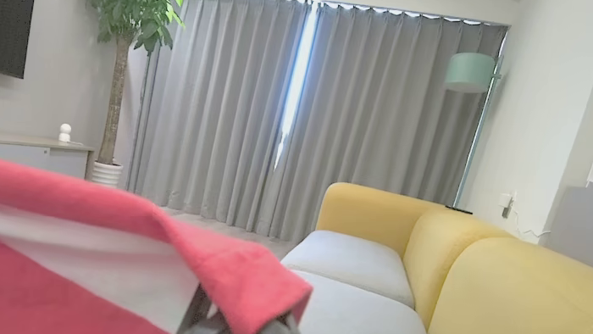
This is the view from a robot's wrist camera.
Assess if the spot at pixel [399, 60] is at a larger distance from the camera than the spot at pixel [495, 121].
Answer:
yes
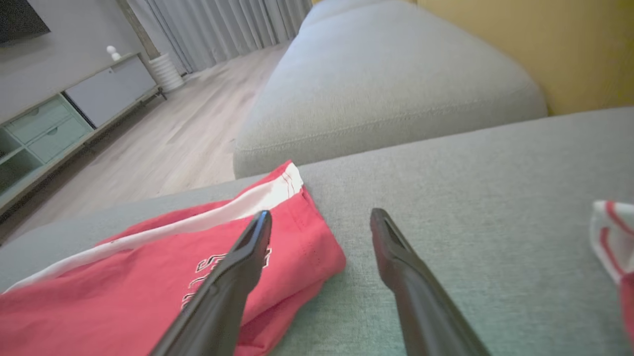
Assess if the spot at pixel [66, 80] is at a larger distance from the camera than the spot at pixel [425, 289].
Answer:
yes
